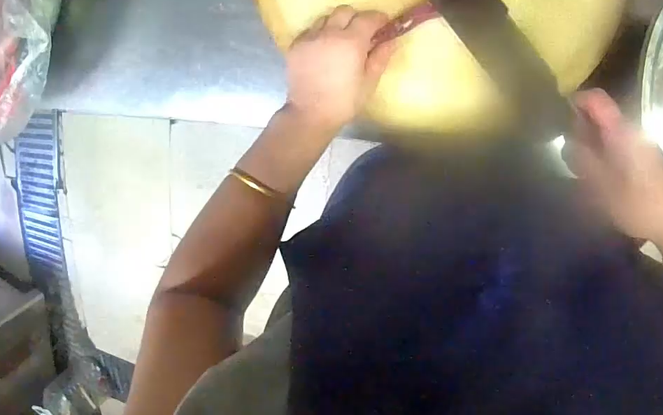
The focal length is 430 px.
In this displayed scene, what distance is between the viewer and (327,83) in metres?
0.372

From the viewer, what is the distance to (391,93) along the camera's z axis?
42.3cm

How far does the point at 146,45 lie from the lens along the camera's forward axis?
56.0 cm

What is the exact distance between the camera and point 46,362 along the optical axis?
165.7 cm

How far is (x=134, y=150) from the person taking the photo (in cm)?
146.7

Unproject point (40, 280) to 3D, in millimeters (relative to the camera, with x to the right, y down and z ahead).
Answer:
(-1385, 334, 1678)

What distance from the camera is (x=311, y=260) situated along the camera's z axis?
1.020ft

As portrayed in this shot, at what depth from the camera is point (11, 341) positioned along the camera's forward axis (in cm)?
149.2

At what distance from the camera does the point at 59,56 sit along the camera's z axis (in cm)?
61.7

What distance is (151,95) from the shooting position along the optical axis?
1.857 feet

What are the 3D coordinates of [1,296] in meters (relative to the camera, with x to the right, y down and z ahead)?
(-1.547, 0.401, 1.543)

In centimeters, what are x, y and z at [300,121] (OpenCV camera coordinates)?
(-2.8, -7.6, 37.7)
